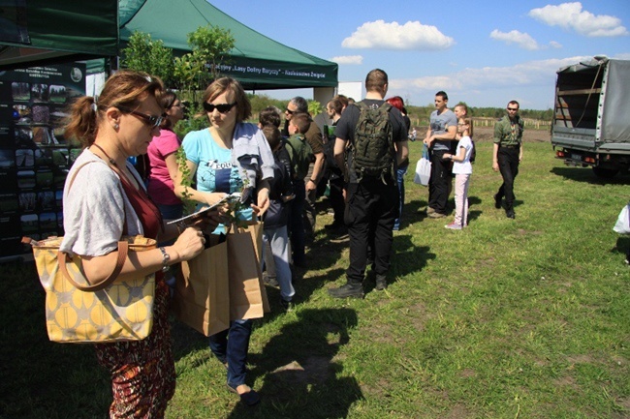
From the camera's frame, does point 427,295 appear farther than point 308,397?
Yes

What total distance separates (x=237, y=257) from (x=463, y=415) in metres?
1.77

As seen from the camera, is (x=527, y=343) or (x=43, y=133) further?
(x=43, y=133)

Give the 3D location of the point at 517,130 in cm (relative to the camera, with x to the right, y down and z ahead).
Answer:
(328, -129, 765)

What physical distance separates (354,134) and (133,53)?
2.51m

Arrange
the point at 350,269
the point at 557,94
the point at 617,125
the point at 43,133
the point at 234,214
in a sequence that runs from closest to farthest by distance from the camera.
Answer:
the point at 234,214 → the point at 350,269 → the point at 43,133 → the point at 617,125 → the point at 557,94

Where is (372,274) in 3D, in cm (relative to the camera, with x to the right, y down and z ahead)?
(63, 71, 511)

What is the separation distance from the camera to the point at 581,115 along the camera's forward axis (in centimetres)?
1322

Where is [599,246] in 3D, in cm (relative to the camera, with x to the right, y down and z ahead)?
(381, 49, 630)

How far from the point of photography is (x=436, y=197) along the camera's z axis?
799cm

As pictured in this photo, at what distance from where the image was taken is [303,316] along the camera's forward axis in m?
4.22

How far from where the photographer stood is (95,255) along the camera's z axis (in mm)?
1560

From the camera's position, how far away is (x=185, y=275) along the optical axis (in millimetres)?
2074

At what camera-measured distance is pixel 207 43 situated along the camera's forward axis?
16.5ft

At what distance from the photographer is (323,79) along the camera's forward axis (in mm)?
9305

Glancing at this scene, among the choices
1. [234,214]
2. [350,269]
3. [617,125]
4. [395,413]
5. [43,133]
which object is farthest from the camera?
[617,125]

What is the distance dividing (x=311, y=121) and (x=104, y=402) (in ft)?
12.0

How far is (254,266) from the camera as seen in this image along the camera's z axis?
241 centimetres

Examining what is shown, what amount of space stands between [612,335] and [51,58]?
596 centimetres

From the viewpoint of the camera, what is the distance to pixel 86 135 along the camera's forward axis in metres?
1.78

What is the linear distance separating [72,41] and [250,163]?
1.62 m

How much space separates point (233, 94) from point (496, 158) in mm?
6338

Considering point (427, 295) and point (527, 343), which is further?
point (427, 295)
